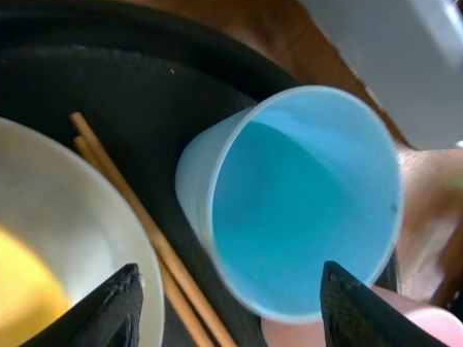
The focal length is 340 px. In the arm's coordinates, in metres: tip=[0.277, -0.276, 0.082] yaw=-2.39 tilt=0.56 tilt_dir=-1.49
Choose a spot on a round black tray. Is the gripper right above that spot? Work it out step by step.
Round black tray: pixel (30, 59)
Spot straight below the gripper: (222, 273)
Error right in the image ≈ -0.065 m
Error up in the image ≈ 0.078 m
Image right, in the arm's axes = (cos(yaw), sin(yaw)) = (cos(-2.39), sin(-2.39)) = (-0.731, -0.683)
Image up, in the arm's axes = (-sin(yaw), cos(yaw)) = (0.683, -0.731)
Move = error right * image right + error up * image up = -0.065 * (-0.731, -0.683) + 0.078 * (0.683, -0.731) = (0.101, -0.013) m
New position = tip + move = (0.277, -0.276) + (0.101, -0.013) = (0.378, -0.289) m
Distance to move = sqrt(0.101^2 + (-0.013)^2) = 0.102 m
Lined up (within 0.02 m)? 0.102 >= 0.02, so no
